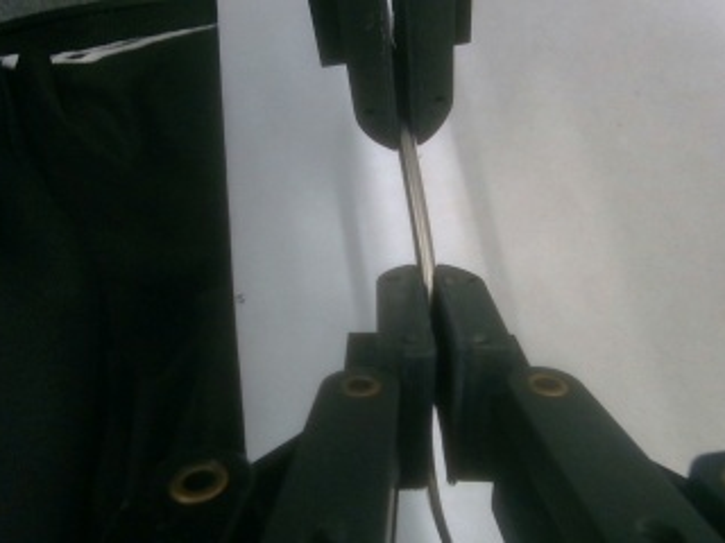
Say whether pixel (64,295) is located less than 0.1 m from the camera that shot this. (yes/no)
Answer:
no
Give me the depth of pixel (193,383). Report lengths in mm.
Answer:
199 mm
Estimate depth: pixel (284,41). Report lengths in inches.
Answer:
7.3 in
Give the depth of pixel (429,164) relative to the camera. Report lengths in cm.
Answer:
16.4 cm
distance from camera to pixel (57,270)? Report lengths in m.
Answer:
0.189 m
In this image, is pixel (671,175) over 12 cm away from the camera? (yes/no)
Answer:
yes
